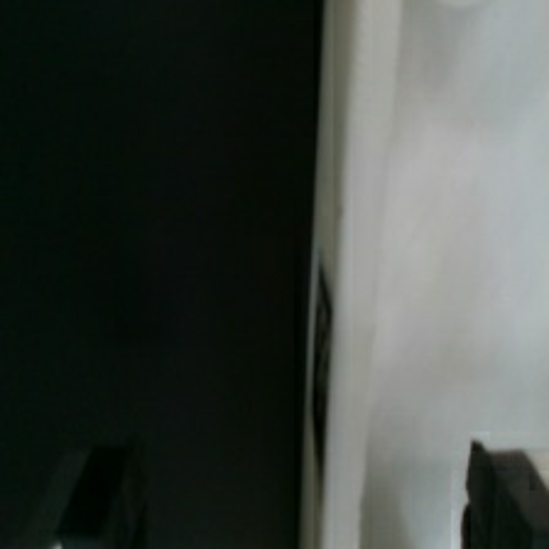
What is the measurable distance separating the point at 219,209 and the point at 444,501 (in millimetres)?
70

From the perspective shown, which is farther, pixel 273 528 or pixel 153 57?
pixel 273 528

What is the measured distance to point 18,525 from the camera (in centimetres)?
10.1

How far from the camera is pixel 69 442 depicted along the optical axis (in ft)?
0.322

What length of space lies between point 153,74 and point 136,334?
3.5 centimetres

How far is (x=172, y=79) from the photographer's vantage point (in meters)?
0.084

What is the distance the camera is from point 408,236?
8.7 cm

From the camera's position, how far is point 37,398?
96 millimetres

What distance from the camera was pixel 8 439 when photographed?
9.7cm

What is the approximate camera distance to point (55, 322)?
0.093 m

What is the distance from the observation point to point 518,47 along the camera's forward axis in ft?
0.266

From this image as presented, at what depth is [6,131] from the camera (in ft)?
0.276

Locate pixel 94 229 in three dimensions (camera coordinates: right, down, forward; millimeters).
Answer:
(-42, -5, 89)

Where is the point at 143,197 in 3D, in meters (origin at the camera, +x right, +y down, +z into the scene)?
(-0.031, -0.009, 0.088)

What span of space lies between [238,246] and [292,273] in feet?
0.043

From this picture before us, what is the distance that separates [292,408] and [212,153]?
0.133ft

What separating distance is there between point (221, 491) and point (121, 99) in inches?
2.33

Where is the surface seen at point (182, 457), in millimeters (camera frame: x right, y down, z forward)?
(-25, 27, 100)
